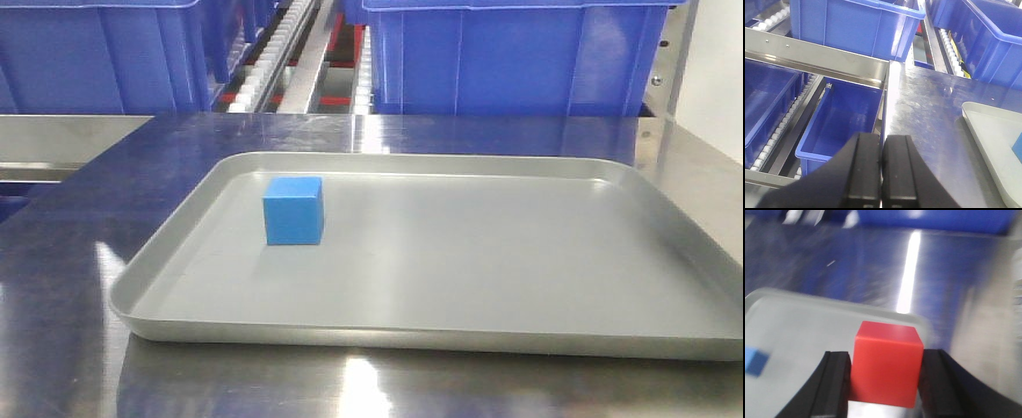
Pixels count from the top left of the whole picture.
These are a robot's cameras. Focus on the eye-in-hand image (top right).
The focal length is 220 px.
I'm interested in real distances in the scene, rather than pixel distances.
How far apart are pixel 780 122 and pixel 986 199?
0.946 m

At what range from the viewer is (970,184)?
285 millimetres

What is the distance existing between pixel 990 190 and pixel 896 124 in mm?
150

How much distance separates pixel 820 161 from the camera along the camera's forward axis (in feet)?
2.478

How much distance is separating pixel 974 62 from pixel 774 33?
1.908ft

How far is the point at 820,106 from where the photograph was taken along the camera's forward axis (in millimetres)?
938

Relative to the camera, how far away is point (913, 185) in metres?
0.080

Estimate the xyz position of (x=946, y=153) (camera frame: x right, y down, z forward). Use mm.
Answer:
(88, 70, 325)

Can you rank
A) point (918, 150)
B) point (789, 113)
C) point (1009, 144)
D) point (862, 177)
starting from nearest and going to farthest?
1. point (862, 177)
2. point (918, 150)
3. point (1009, 144)
4. point (789, 113)

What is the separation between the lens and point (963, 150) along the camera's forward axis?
13.35 inches

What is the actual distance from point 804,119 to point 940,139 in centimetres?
84.2

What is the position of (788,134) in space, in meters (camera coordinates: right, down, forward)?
(-0.421, 0.134, 1.002)

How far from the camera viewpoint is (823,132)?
1005 millimetres

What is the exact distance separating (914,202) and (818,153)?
0.885 m

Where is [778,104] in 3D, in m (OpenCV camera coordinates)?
(-0.436, 0.001, 0.934)

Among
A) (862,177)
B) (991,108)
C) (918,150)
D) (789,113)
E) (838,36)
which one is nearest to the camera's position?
(862,177)

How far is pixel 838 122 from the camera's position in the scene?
1.085 metres

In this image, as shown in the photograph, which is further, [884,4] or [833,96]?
[833,96]

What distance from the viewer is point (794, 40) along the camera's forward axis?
57.2 centimetres

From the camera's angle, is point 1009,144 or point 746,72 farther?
point 746,72

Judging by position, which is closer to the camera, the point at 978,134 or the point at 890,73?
the point at 978,134

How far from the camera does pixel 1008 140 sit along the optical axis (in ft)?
1.242

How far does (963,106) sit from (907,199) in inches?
14.91
